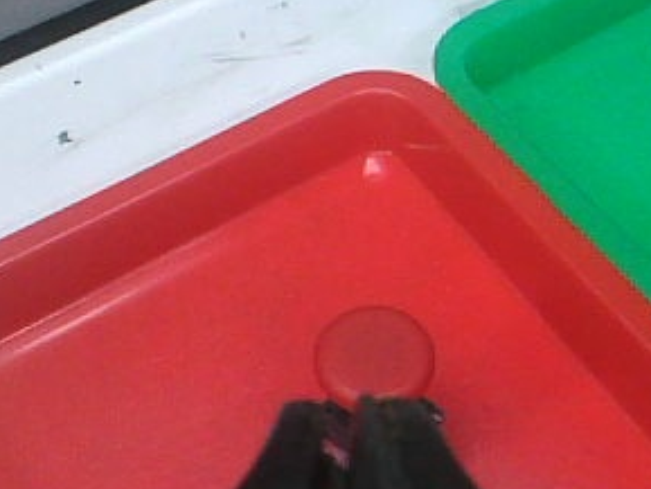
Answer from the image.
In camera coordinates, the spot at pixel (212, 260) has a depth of 0.461 metres.
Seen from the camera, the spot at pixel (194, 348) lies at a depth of 0.436 metres.
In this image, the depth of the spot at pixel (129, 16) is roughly 0.560 metres.
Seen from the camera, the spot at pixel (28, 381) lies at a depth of 0.433 metres.
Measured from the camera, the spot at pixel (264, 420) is 0.415 metres away.
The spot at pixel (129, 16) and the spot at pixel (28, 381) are 0.211 metres apart.
